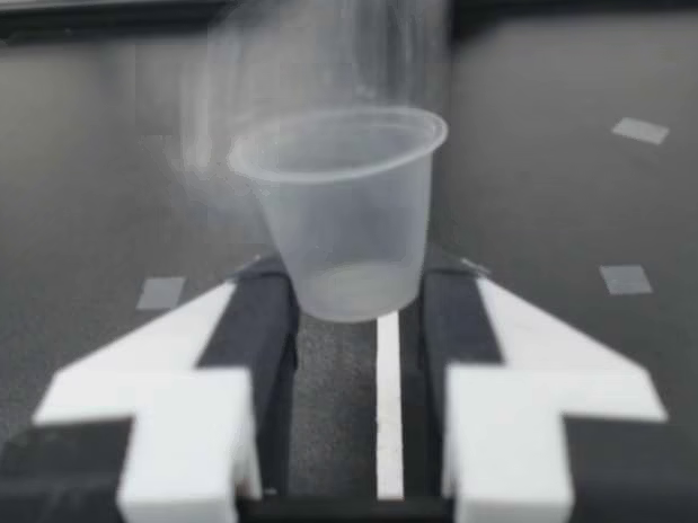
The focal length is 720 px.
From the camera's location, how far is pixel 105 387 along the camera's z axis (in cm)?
7.1

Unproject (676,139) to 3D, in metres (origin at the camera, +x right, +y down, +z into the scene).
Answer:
(0.173, -0.065, 0.380)

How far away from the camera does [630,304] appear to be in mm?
286

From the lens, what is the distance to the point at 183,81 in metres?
0.491

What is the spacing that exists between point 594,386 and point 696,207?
30.0cm

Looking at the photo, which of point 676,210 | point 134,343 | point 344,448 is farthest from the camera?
point 676,210

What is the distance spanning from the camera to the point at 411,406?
260 millimetres

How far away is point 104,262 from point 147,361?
0.282 m

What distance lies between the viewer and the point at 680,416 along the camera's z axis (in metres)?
0.244

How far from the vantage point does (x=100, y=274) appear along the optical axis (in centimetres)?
33.4

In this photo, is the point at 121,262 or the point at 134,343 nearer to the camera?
the point at 134,343

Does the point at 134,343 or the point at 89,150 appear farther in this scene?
the point at 89,150

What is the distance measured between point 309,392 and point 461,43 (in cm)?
31.1

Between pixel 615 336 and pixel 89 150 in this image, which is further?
pixel 89 150

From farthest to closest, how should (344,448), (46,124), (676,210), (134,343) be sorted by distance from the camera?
(46,124)
(676,210)
(344,448)
(134,343)

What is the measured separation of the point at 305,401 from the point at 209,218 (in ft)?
0.440

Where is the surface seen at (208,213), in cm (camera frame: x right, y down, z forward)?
(-7.2, -2.4, 36.5)

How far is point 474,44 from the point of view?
488mm

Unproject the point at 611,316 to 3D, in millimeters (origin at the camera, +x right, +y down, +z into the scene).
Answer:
(104, 22, 285)

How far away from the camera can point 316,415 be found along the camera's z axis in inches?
10.22

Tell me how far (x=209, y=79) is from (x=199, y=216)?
167mm

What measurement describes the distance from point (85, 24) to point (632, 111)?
427 millimetres

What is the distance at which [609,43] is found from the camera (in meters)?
0.477
